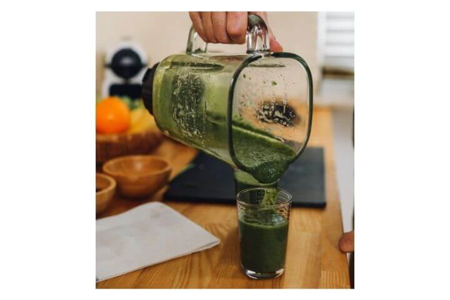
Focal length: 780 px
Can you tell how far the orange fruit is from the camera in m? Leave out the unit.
1.66
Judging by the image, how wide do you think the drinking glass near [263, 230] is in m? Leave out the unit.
0.07
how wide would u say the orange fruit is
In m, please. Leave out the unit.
0.08
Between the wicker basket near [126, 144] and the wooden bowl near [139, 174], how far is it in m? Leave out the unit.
0.14
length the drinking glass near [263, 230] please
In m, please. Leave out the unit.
0.14
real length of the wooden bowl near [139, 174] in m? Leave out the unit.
0.13
